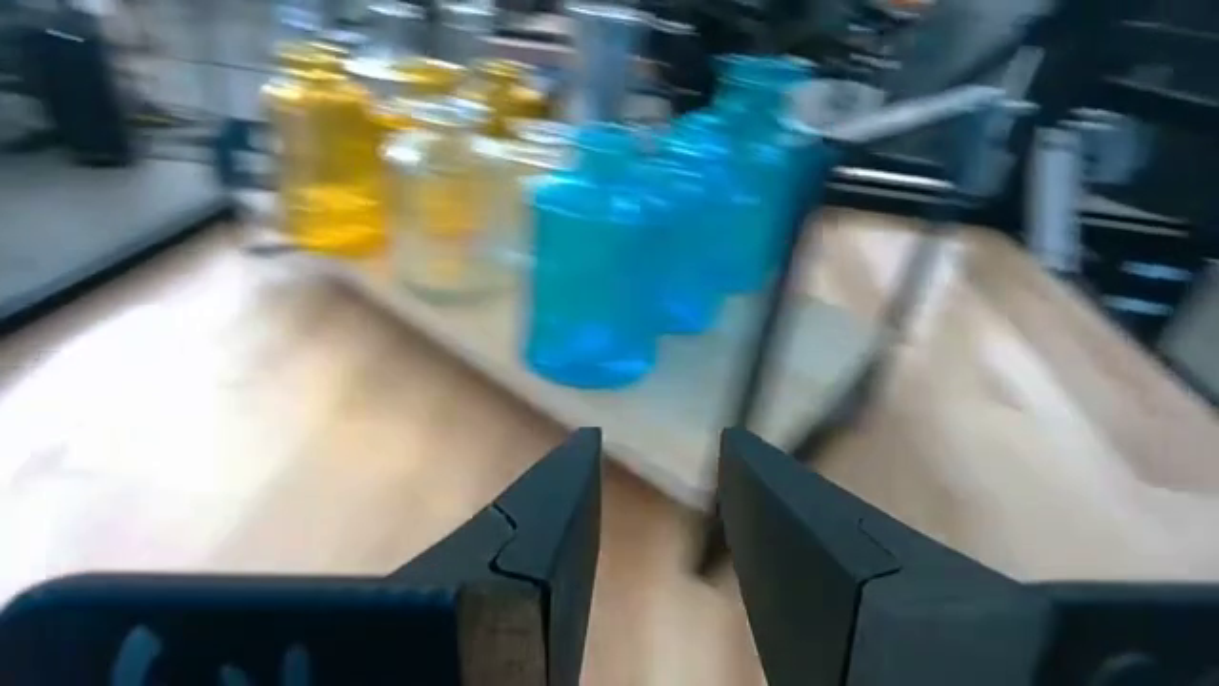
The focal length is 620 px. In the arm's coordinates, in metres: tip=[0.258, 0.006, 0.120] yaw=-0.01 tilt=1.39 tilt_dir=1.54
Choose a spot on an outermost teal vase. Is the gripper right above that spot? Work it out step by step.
Outermost teal vase: at (591, 313)
Where the gripper would land: below the image
Error right in the image ~ -0.016 m
Error up in the image ~ 0.159 m
Image right, in the arm's axes = (cos(yaw), sin(yaw)) = (cos(-0.01), sin(-0.01)) = (1.000, -0.010)
Image up, in the arm's axes = (-sin(yaw), cos(yaw)) = (0.010, 1.000)
Move = error right * image right + error up * image up = -0.016 * (1.000, -0.010) + 0.159 * (0.010, 1.000) = (-0.014, 0.159) m
Goal = tip + move = (0.258, 0.006) + (-0.014, 0.159) = (0.244, 0.165) m
Distance to move = sqrt((-0.014)**2 + 0.159**2) = 0.160 m
Lined up (within 0.02 m)? 0.160 >= 0.02, so no
